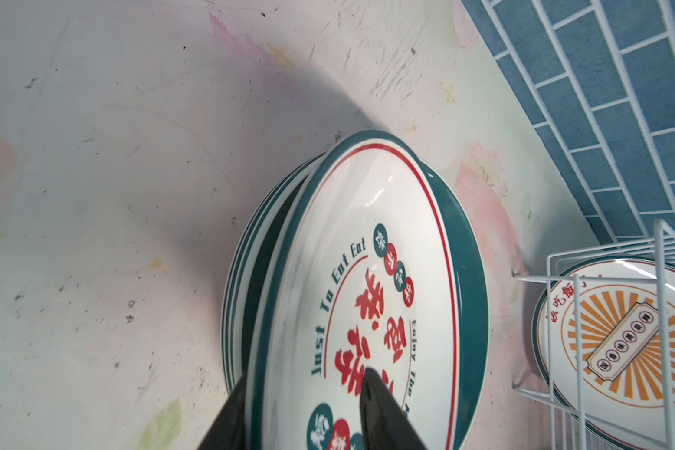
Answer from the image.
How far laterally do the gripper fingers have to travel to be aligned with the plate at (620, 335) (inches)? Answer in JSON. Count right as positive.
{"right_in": 13.4}
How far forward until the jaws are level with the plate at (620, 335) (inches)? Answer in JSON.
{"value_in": 6.3}
